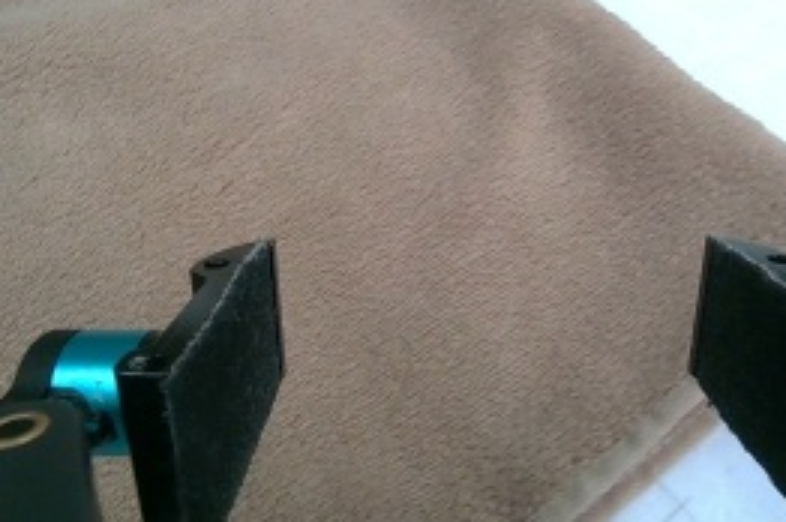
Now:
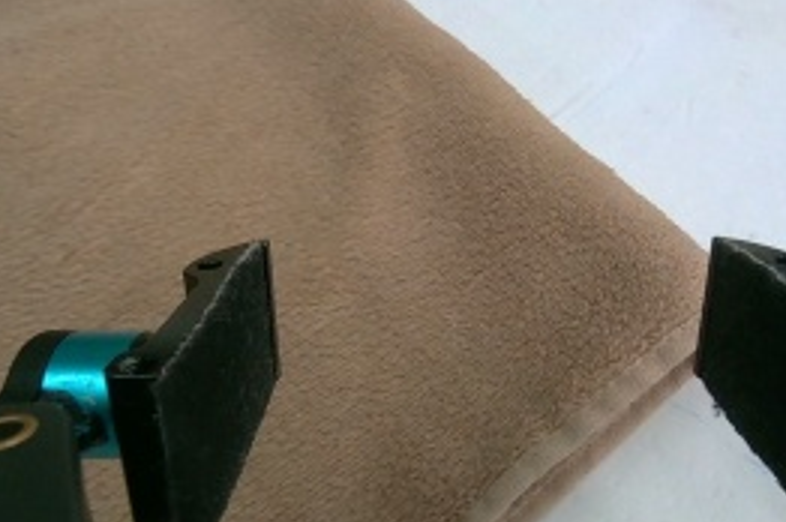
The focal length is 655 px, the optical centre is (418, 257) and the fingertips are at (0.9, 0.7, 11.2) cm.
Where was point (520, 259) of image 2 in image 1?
[671, 200]
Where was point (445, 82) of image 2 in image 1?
[588, 38]
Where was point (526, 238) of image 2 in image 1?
[677, 181]
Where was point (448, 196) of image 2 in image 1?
[593, 144]
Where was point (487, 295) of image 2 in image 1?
[638, 233]
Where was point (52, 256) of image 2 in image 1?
[211, 186]
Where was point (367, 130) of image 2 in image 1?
[510, 82]
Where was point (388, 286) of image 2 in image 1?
[538, 224]
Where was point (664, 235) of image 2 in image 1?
out of view
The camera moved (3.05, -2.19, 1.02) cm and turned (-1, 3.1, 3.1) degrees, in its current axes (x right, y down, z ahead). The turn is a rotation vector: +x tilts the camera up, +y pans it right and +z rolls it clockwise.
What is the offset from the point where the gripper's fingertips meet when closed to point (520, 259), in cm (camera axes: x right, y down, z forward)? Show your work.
Match in image 1: (671, 200)
Lens distortion: small
With the camera's turn undone = (671, 200) rotated by (1, -3.1, -3.1) degrees = (628, 177)
Disparity in x = 628 − 520 = 108 px
Pixels from centre = 628 − 418 = 210 px
Depth = (focal length × move right − pixels from centre × move ahead) / disparity = (655 × 3.05 − 210 × 1.02) / 108 = (1997.75 − 214.2) / 108 = 1783.55 / 108 = 16.5 cm
Right of the camera = (x − centre x) × depth / focal length = (520 − 418) × 16.5 / 655 = 2.6 cm
Down from the camera = (y − centre y) × depth / focal length = (259 − 257) × 16.5 / 655 = 0.1 cm
Offset = (right, down, depth) − fingertips = (2.6, 0.1, 16.5) − (0.9, 0.7, 11.2) = (1.7, -0.6, 5.3) cm
Is that point where the fingertips would close? no
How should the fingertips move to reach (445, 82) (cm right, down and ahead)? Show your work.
Match in image 1: (588, 38)
Lens distortion: small
With the camera's turn undone = (588, 38) rotated by (1, -3.1, -3.1) degrees = (539, 20)
Disparity in x = 539 − 445 = 94 px
Pixels from centre = 539 − 418 = 121 px
Depth = (focal length × move right − pixels from centre × move ahead) / disparity = (655 × 3.05 − 121 × 1.02) / 94 = (1997.75 − 123.42) / 94 = 1874.33 / 94 = 19.9 cm
Right of the camera = (x − centre x) × depth / focal length = (445 − 418) × 19.9 / 655 = 0.8 cm
Down from the camera = (y − centre y) × depth / focal length = (82 − 257) × 19.9 / 655 = -5.3 cm
Offset = (right, down, depth) − fingertips = (0.8, -5.3, 19.9) − (0.9, 0.7, 11.2) = (-0.1, -6.0, 8.7) cm
Is that point where the fingertips would close? no
